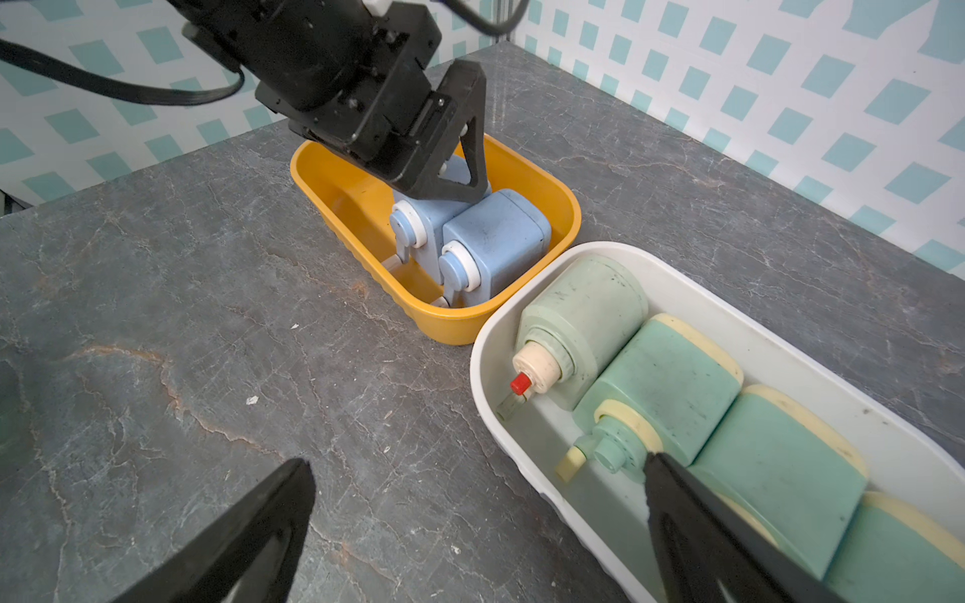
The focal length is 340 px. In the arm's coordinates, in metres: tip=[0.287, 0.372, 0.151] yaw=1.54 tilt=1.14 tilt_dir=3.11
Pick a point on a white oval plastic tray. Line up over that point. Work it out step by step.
White oval plastic tray: at (601, 503)
Spot straight below the gripper: (473, 535)
Error right in the image ≈ 0.079 m
Error up in the image ≈ 0.015 m
Image right, in the arm's axes = (cos(yaw), sin(yaw)) = (cos(1.54), sin(1.54)) = (0.031, 1.000)
Image up, in the arm's axes = (-sin(yaw), cos(yaw)) = (-1.000, 0.031)
Move = error right × image right + error up × image up = 0.079 × (0.031, 1.000) + 0.015 × (-1.000, 0.031) = (-0.013, 0.079) m
Target = tip + move = (0.287, 0.372) + (-0.013, 0.079) = (0.274, 0.451) m
Length of the move = √((-0.013)² + 0.079²) = 0.080 m
Already lined up (within 0.02 m)? 0.080 ≥ 0.02, so no
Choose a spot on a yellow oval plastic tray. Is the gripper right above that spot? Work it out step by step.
Yellow oval plastic tray: at (350, 195)
Spot straight below the gripper: (473, 535)
Error right in the image ≈ -0.137 m
Error up in the image ≈ 0.279 m
Image right, in the arm's axes = (cos(yaw), sin(yaw)) = (cos(1.54), sin(1.54)) = (0.031, 1.000)
Image up, in the arm's axes = (-sin(yaw), cos(yaw)) = (-1.000, 0.031)
Move = error right × image right + error up × image up = -0.137 × (0.031, 1.000) + 0.279 × (-1.000, 0.031) = (-0.283, -0.128) m
Target = tip + move = (0.287, 0.372) + (-0.283, -0.128) = (0.004, 0.244) m
Length of the move = √((-0.283)² + (-0.128)²) = 0.311 m
Lined up (within 0.02 m)? 0.311 ≥ 0.02, so no
